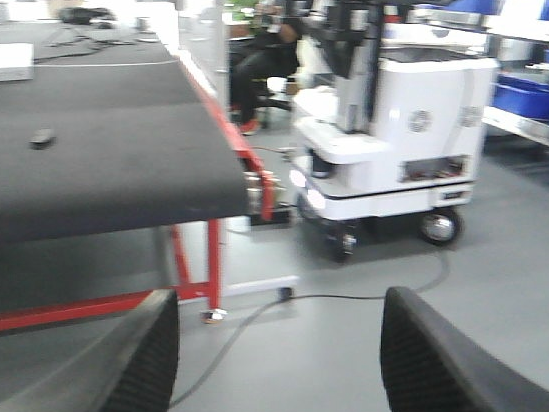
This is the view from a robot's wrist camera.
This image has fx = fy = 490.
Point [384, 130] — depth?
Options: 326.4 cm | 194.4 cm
194.4 cm
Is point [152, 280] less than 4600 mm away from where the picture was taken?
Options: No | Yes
Yes
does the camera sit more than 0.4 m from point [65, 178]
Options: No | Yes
Yes
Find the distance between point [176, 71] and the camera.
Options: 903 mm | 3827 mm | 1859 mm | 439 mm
1859 mm
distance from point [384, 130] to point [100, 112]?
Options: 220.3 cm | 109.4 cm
109.4 cm
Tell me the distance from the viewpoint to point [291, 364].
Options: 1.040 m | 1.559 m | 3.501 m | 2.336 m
1.559 m
